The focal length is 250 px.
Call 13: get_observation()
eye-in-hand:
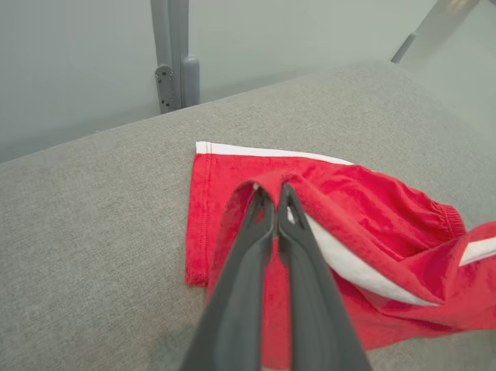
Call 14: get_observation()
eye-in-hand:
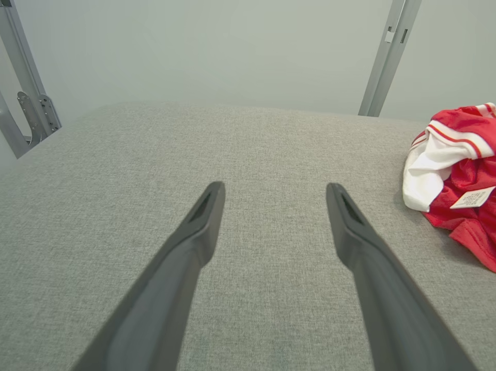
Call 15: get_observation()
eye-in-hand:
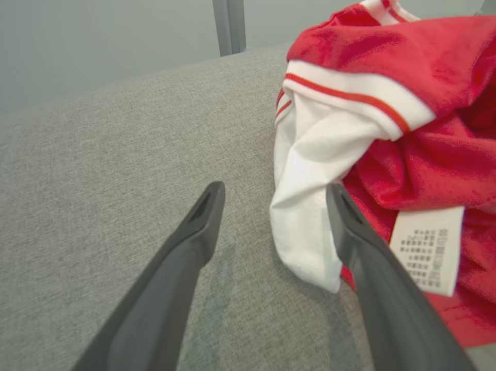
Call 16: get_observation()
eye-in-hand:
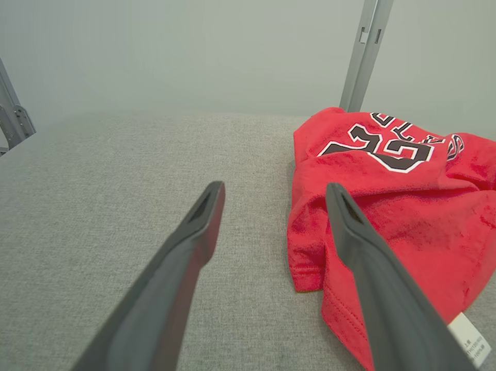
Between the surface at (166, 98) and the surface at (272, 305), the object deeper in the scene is the surface at (166, 98).
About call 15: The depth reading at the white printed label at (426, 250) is 3.3 inches.
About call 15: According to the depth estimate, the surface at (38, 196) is 6.6 inches from the camera.
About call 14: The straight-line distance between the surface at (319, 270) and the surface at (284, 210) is 2.6 inches.
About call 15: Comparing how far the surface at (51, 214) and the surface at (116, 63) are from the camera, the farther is the surface at (116, 63).
